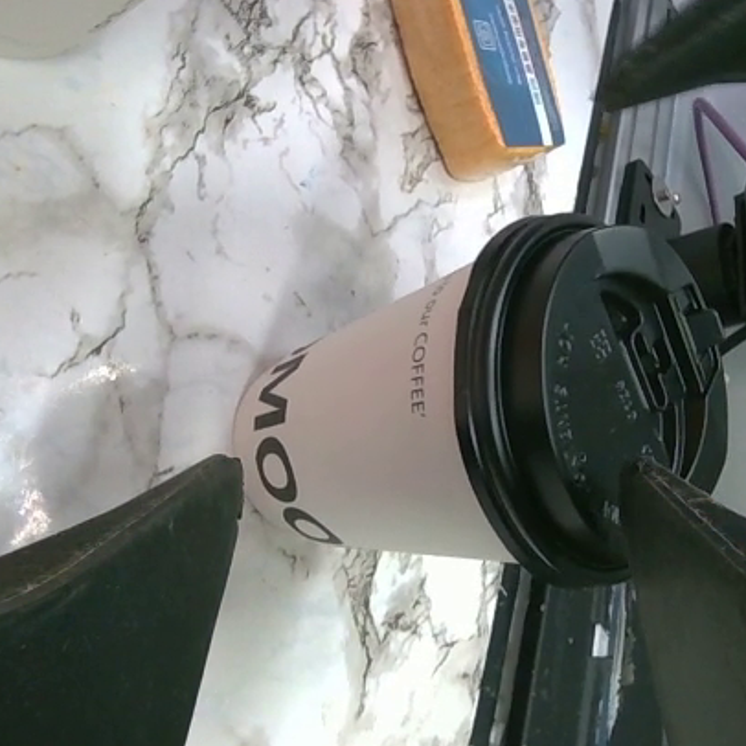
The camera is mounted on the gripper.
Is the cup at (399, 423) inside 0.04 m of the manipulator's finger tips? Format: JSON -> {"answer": true}
